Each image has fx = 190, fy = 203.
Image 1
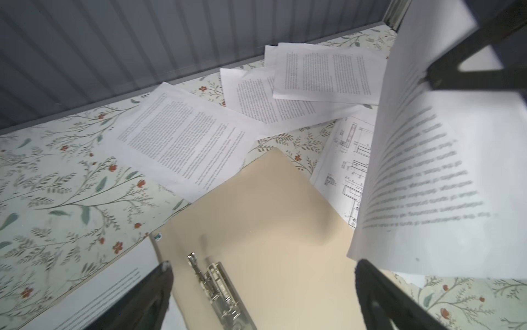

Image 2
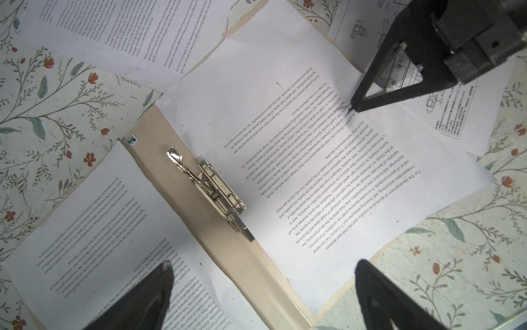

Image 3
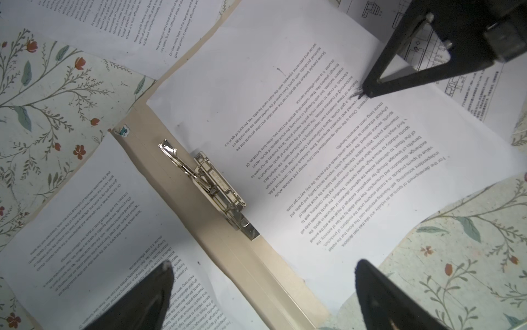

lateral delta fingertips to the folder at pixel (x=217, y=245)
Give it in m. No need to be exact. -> Left by 0.05 m.
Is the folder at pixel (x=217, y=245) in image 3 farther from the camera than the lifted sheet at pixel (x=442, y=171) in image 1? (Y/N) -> Y.
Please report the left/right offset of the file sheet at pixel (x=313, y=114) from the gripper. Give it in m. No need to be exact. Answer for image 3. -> Right by 0.06 m.
